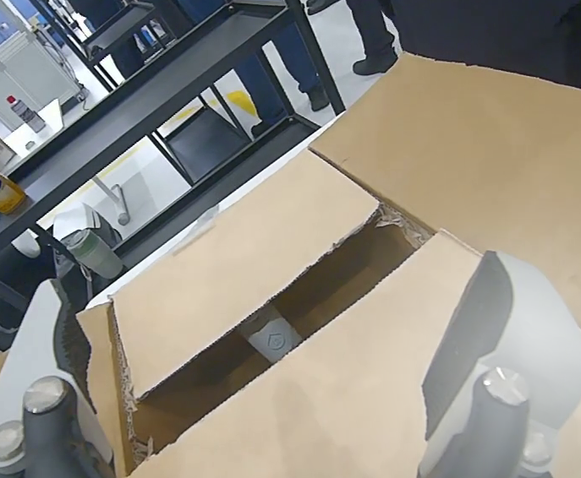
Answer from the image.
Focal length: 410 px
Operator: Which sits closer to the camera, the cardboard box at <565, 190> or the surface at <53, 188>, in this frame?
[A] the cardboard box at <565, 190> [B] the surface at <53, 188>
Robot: A
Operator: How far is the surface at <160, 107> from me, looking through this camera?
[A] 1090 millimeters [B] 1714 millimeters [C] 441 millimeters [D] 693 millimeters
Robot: D
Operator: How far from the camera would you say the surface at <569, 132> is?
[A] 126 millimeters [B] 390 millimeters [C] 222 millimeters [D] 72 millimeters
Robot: C
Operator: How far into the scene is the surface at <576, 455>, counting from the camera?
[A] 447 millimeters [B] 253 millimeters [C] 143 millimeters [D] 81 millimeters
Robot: C
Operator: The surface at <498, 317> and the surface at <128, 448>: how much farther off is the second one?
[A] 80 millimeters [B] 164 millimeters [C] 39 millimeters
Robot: B
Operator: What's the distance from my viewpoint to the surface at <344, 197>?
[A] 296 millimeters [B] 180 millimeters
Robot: A
